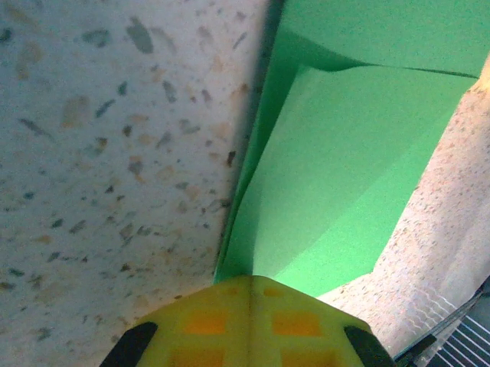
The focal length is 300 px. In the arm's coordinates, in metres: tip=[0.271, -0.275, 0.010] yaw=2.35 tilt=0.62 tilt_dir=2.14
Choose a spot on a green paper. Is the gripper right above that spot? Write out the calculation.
Green paper: pixel (335, 34)
Going straight down, the gripper lands at: (246, 289)
Gap right in the image ≈ 0.021 m
Gap up in the image ≈ 0.072 m
Image right, in the arm's axes = (cos(yaw), sin(yaw)) = (cos(2.35), sin(2.35)) = (-0.703, 0.711)
Image up, in the arm's axes = (-sin(yaw), cos(yaw)) = (-0.711, -0.703)
Move = gap right · image right + gap up · image up = 0.021 · (-0.703, 0.711) + 0.072 · (-0.711, -0.703) = (-0.066, -0.036) m
New position = tip + move = (0.271, -0.275) + (-0.066, -0.036) = (0.205, -0.311) m
Length of the move = √((-0.066)² + (-0.036)²) = 0.075 m
Lined up (within 0.02 m)? 0.075 ≥ 0.02, so no
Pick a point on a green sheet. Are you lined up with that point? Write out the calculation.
Green sheet: pixel (357, 130)
Going straight down, the gripper lands at: (246, 289)
Gap right in the image ≈ 0.036 m
Gap up in the image ≈ 0.045 m
Image right, in the arm's axes = (cos(yaw), sin(yaw)) = (cos(2.35), sin(2.35)) = (-0.703, 0.711)
Image up, in the arm's axes = (-sin(yaw), cos(yaw)) = (-0.711, -0.703)
Move = gap right · image right + gap up · image up = 0.036 · (-0.703, 0.711) + 0.045 · (-0.711, -0.703) = (-0.057, -0.006) m
New position = tip + move = (0.271, -0.275) + (-0.057, -0.006) = (0.214, -0.281) m
Length of the move = √((-0.057)² + (-0.006)²) = 0.057 m
Lined up (within 0.02 m)? 0.057 ≥ 0.02, so no
